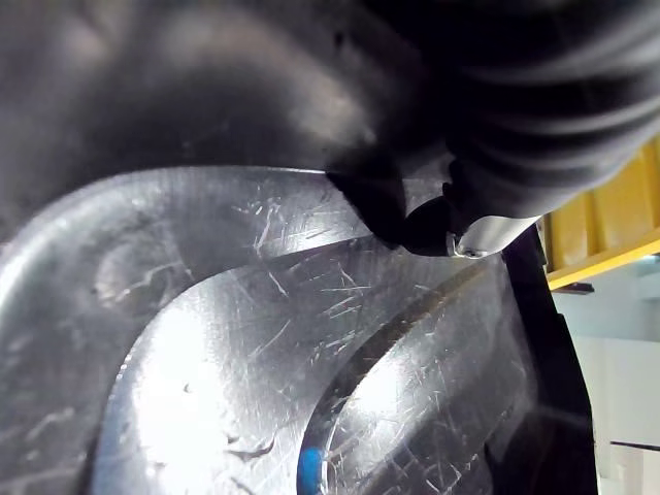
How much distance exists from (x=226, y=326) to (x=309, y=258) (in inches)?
1.08

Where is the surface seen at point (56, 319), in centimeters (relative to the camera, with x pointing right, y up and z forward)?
(-5.1, -1.1, 5.6)

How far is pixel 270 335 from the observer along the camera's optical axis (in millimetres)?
77

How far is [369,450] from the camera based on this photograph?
87mm

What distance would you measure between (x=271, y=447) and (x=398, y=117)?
0.268ft

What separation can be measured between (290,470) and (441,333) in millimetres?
64

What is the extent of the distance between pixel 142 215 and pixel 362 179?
0.054 m

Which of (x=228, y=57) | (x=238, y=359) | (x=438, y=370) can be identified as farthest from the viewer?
(x=438, y=370)

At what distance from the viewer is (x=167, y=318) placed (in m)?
0.067

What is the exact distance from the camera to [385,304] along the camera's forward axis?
0.319ft

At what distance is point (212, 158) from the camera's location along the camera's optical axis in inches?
2.69

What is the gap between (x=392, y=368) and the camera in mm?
96

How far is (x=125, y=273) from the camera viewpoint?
0.206ft

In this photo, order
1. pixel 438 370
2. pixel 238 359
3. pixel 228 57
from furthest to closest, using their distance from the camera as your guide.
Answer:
pixel 438 370 > pixel 238 359 > pixel 228 57

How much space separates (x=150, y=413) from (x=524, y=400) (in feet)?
0.449

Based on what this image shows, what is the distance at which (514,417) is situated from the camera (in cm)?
12.5

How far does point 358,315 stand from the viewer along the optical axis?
0.091 m

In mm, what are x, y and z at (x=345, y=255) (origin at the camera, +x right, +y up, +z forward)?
(3, 1, 90)

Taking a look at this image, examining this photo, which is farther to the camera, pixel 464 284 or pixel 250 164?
pixel 464 284

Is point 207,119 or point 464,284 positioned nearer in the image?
point 207,119

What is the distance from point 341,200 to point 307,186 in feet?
0.036

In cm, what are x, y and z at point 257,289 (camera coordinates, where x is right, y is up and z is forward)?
(-2.0, -0.8, 7.7)

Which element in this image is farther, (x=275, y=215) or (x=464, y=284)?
(x=464, y=284)
